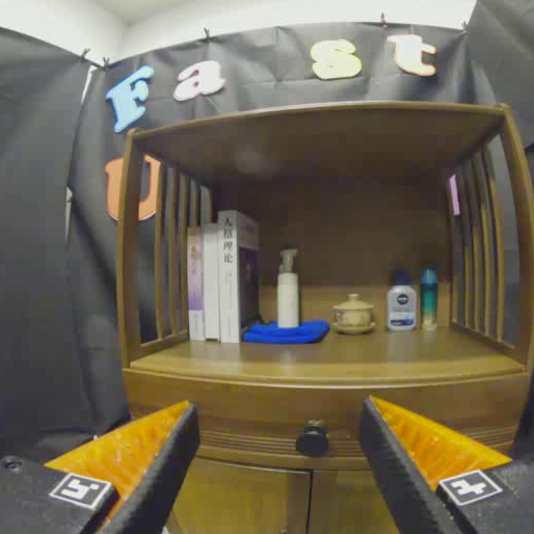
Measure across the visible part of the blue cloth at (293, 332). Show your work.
Real size ≈ 15.3 cm
Opposite edges: (243, 334), (327, 331)
Apparent size = √((327 - 243)² + (334 - 331)²) = 84 px
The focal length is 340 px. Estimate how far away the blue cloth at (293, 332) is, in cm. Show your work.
Depth = focal length × real size / apparent size = 340 × 15.3 / 84 = 61.9 cm
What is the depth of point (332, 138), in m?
0.482
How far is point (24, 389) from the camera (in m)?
0.820
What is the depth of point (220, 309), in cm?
60.2
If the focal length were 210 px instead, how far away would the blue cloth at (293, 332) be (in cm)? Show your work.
Depth = focal length × real size / apparent size = 210 × 15.3 / 84 = 38.2 cm
